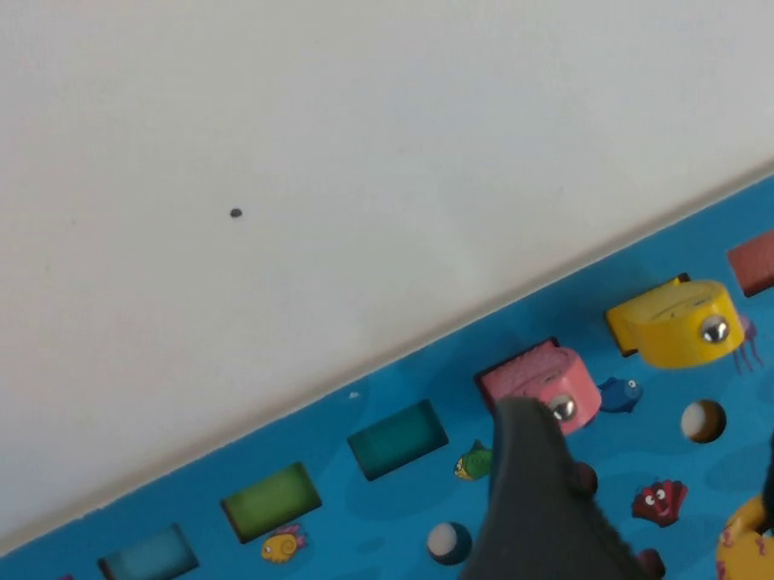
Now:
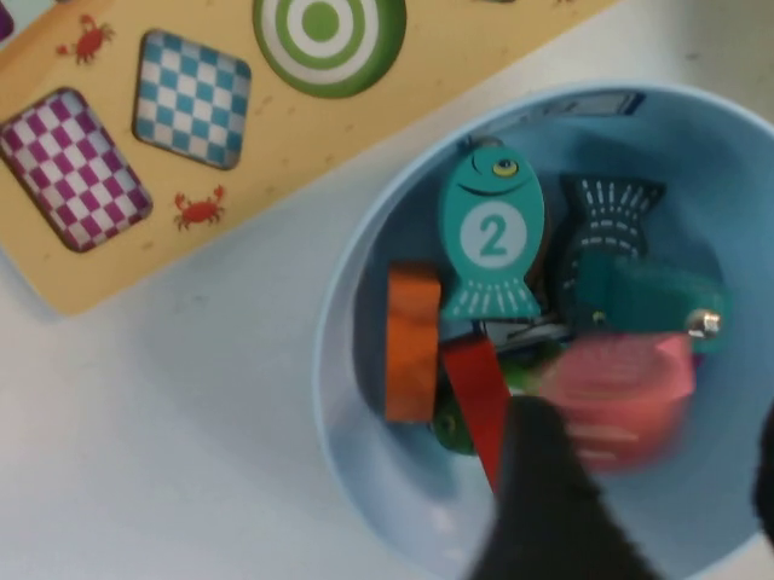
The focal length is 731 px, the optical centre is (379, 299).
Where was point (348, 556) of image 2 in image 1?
out of view
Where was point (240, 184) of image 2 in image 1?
out of view
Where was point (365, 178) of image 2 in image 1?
out of view
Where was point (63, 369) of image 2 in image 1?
out of view
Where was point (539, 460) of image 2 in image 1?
on the gripper
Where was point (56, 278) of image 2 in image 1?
out of view
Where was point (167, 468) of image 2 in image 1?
out of view
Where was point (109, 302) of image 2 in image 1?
out of view
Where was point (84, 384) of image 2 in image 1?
out of view
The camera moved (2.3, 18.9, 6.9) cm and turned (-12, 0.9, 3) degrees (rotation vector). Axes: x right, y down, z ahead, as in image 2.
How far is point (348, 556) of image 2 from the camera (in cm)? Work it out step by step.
In image 1: out of view, so can't triangulate
Depth by eye ≈ 20.8 cm
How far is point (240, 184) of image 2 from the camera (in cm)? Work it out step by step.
In image 1: out of view, so can't triangulate
Depth by eye ≈ 16.5 cm
